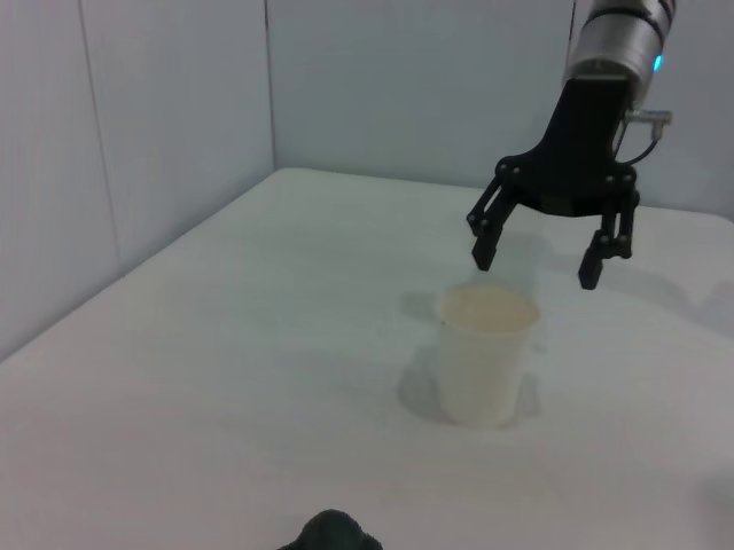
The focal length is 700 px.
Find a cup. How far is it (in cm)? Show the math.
Position in the image: (487, 320)
Edges: (460, 423), (495, 285)
Span in pixels = sqrt((495 - 460)^2 + (423 - 285)^2) = 142 px
Physical span: about 9.8 cm
Depth = focal length * physical span / span in pixels = 700 * 9.8 / 142 = 48.3 cm
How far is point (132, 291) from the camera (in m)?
0.641
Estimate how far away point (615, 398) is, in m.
0.520
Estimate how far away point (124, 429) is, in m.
0.468
